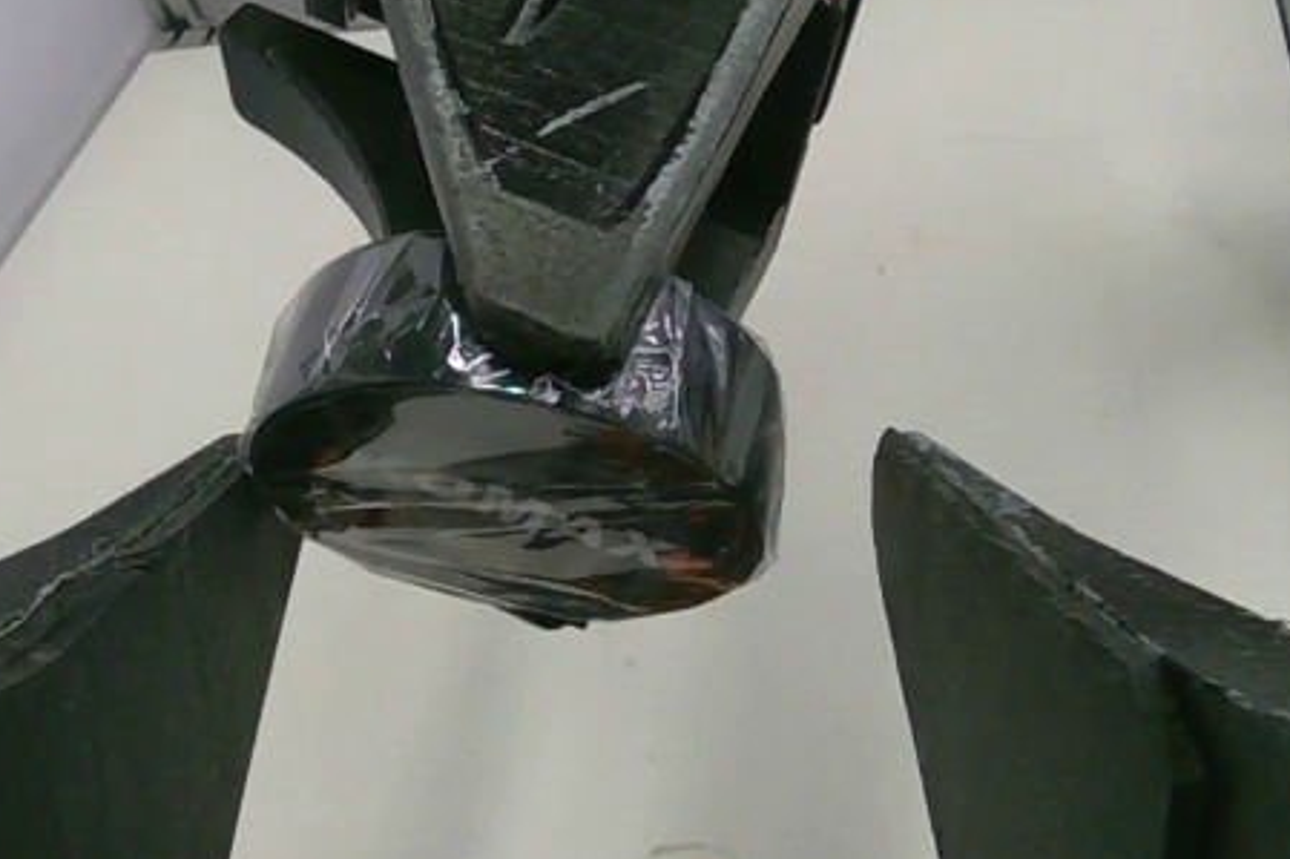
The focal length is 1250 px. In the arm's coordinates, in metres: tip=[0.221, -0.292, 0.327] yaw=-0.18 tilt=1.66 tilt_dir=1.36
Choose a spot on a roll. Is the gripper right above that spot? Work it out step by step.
Roll: at (521, 461)
Spot straight below the gripper: (561, 465)
Error right in the picture ≈ 0.002 m
Error up in the picture ≈ -0.017 m
Picture right, in the arm's axes = (cos(yaw), sin(yaw)) = (cos(-0.18), sin(-0.18)) = (0.984, -0.179)
Picture up, in the arm's axes = (-sin(yaw), cos(yaw)) = (0.179, 0.984)
Move = error right × picture right + error up × picture up = 0.002 × (0.984, -0.179) + (-0.017) × (0.179, 0.984) = (-0.001, -0.017) m
Target = tip + move = (0.221, -0.292) + (-0.001, -0.017) = (0.220, -0.309) m
Length of the move = √((-0.001)² + (-0.017)²) = 0.017 m
Lined up (within 0.02 m)? 0.017 < 0.02, so yes
